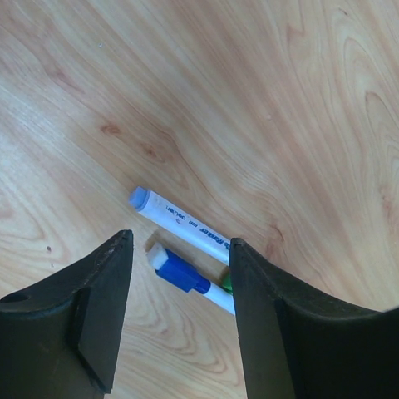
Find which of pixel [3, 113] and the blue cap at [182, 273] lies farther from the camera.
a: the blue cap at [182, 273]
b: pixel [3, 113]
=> a: the blue cap at [182, 273]
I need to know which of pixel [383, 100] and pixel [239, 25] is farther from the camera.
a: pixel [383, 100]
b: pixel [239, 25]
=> a: pixel [383, 100]
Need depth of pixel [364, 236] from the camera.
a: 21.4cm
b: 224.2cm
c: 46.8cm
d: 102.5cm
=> a: 21.4cm
